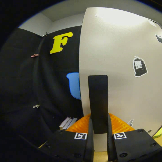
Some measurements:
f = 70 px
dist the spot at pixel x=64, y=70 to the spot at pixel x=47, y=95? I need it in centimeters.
38.1 centimeters
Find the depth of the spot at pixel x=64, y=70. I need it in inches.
27.7 inches
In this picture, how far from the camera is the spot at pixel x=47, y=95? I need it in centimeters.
76.6 centimeters
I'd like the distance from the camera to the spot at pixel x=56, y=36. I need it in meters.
0.709 meters
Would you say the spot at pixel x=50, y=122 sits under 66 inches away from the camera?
yes
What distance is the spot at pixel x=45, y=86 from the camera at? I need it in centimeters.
76.3 centimeters
